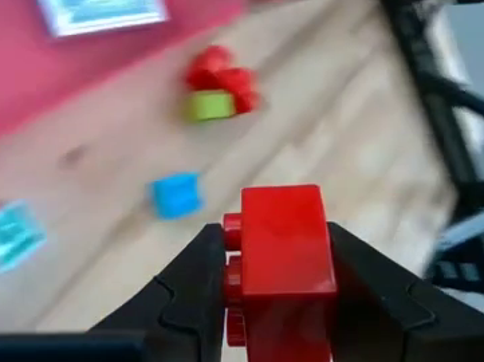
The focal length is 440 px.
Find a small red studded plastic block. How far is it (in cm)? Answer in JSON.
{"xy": [280, 279], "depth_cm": 8.7}
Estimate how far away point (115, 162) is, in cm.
33.7
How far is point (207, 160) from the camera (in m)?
0.396
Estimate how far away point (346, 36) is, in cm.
55.2
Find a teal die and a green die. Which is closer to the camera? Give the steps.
Teal die: pixel (10, 235), depth ~ 26.7 cm
Green die: pixel (209, 105), depth ~ 36.2 cm
Comparison: 26.7 < 36.2
Answer: teal die
